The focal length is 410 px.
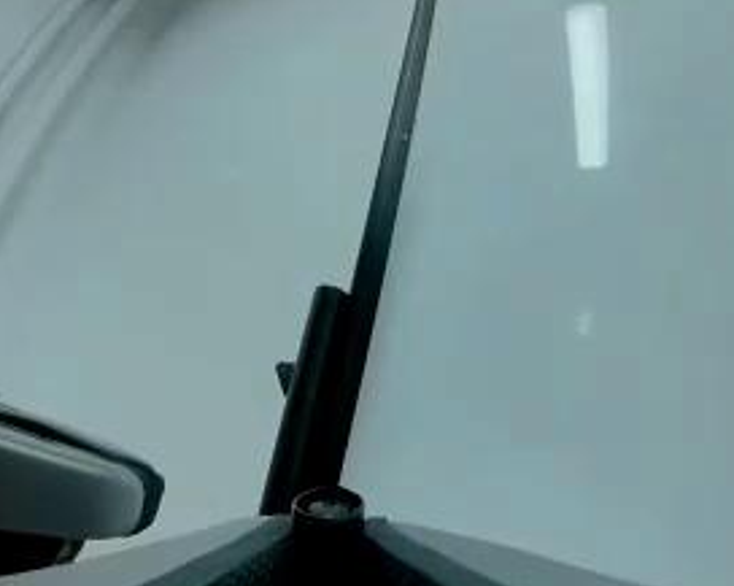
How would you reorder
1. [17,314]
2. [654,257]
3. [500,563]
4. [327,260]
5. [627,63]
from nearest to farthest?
[500,563]
[654,257]
[627,63]
[327,260]
[17,314]

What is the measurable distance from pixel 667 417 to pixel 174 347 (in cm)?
80.1

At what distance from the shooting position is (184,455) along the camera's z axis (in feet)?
2.132

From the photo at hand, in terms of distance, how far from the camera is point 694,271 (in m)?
0.166

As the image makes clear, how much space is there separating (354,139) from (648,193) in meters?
0.643

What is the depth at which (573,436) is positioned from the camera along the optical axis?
0.164m

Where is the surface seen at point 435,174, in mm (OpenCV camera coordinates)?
(43, -73, 246)

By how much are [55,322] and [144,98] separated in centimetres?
89.7

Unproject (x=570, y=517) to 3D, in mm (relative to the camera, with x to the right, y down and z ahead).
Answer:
(88, 94, 151)

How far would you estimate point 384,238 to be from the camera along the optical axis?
0.791 feet

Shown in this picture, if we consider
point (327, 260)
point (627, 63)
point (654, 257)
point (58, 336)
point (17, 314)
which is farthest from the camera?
point (17, 314)

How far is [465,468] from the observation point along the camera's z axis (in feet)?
0.579

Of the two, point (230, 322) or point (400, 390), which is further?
point (230, 322)

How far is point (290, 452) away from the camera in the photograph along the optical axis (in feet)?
0.670

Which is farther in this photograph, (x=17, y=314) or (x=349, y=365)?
(x=17, y=314)

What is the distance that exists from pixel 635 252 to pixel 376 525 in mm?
174

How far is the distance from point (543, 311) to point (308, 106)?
0.832 metres

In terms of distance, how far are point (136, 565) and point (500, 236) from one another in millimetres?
209

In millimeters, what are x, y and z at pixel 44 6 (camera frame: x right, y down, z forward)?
(-1249, -1160, 1162)

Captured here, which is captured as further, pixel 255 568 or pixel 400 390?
pixel 400 390

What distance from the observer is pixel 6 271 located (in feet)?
3.872

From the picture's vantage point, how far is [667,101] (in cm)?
20.0

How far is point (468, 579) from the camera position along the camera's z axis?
0.067 metres
